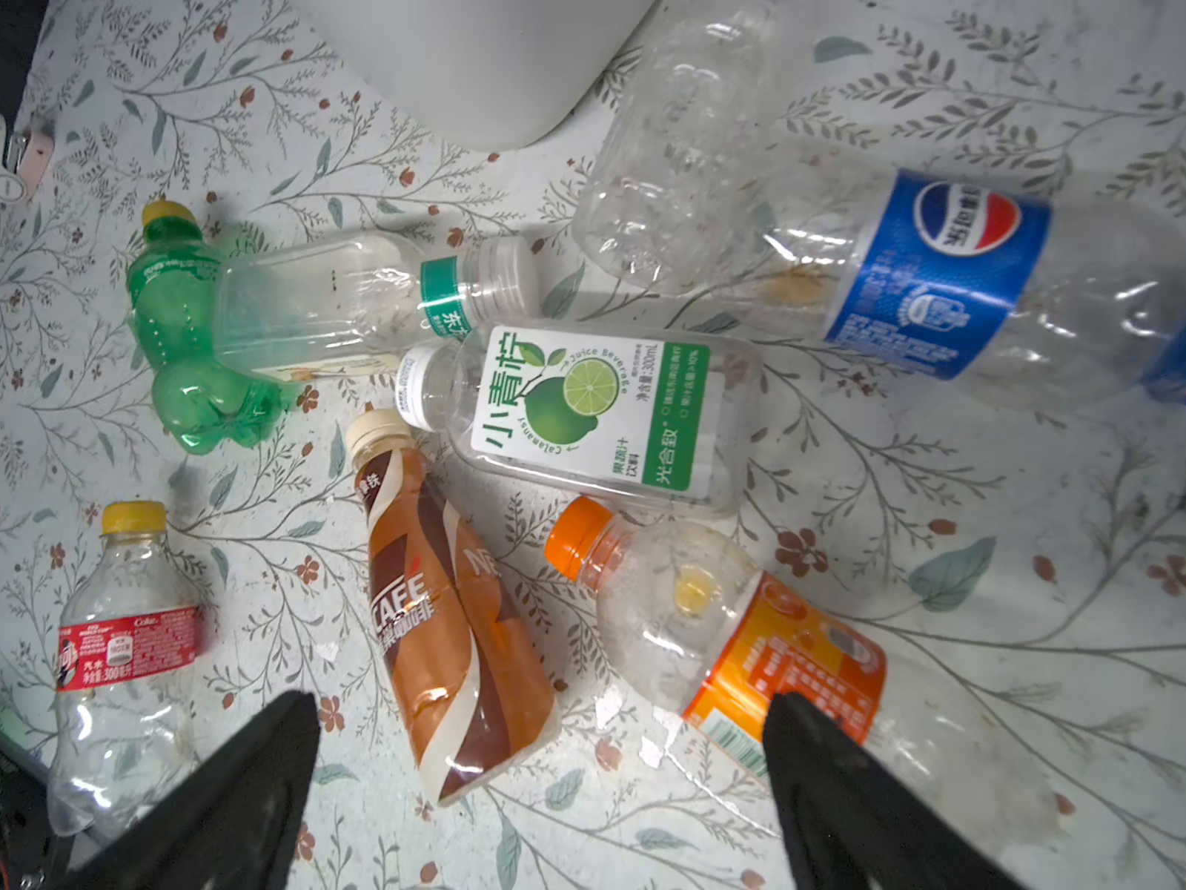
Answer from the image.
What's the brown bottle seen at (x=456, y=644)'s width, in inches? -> 2.1
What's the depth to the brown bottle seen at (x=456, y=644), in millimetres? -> 189
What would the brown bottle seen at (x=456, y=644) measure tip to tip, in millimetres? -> 161
